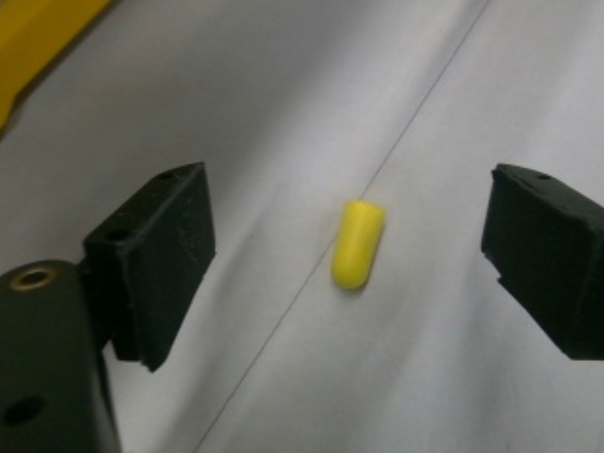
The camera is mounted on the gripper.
Input: how far away is the small yellow plastic cylindrical cap @ (357, 244) from the camera in this shot
Options: 2.3 inches | 4.6 inches
Output: 4.6 inches
Input: How wide must the gripper open to fit around the small yellow plastic cylindrical cap @ (357, 244)?
Output: 0.5 inches
Input: How long is it, the small yellow plastic cylindrical cap @ (357, 244)?
Options: 2.0 inches | 1.0 inches | 0.5 inches
Output: 1.0 inches
